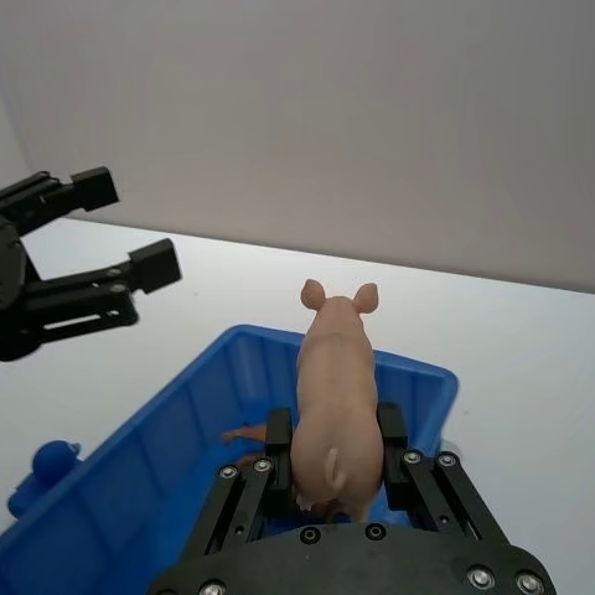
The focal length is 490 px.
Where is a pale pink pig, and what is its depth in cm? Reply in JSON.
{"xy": [335, 396], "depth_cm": 15.2}
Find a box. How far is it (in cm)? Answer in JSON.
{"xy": [260, 372], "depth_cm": 39.3}
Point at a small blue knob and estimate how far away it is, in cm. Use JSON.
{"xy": [51, 461], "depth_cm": 33.0}
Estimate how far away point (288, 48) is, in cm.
53.5
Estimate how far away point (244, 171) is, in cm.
64.3
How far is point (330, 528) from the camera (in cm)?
10.6
